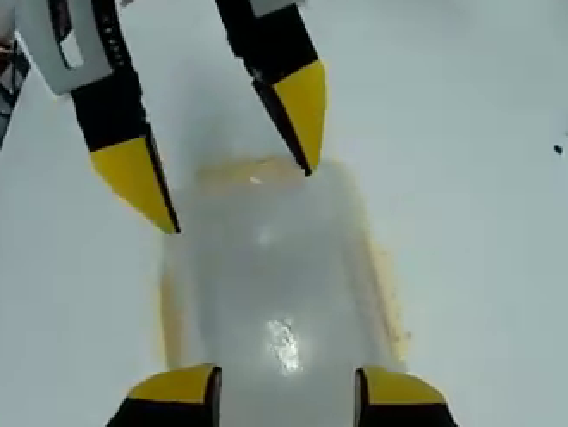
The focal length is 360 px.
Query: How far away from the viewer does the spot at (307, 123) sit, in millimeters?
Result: I'd estimate 133 mm.
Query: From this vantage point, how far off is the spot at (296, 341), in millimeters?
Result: 227 mm or so.
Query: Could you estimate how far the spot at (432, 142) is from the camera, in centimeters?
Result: That's 29.1 cm.
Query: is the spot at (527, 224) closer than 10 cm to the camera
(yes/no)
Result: No.
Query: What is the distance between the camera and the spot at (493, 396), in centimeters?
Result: Maybe 19.5 cm.
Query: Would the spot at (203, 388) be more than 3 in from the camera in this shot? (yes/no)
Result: Yes.
